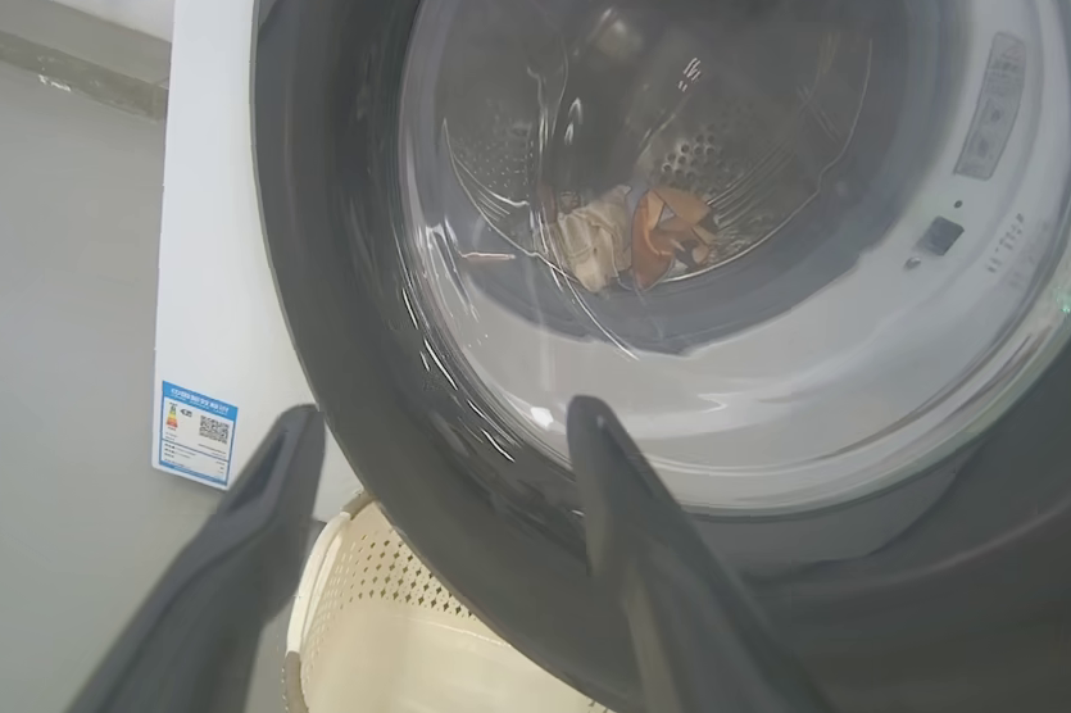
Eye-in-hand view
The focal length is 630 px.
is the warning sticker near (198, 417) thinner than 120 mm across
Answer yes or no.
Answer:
Yes
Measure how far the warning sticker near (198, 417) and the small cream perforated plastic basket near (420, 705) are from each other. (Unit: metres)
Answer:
0.308 m
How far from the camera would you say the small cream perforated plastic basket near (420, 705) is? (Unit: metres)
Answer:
0.517 m
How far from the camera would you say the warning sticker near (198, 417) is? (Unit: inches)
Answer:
21.1 in
